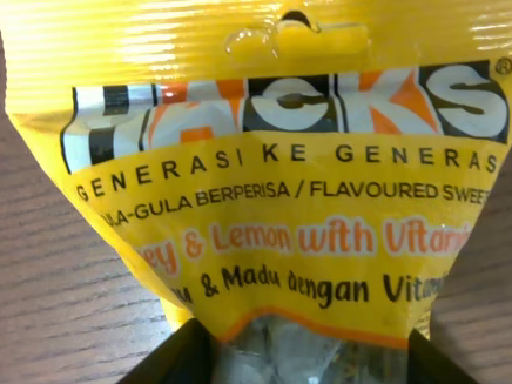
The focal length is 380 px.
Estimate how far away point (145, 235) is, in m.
0.080
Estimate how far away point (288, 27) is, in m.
0.090
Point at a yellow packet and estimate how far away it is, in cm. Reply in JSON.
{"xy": [270, 139], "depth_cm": 8.0}
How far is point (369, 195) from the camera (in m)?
0.078
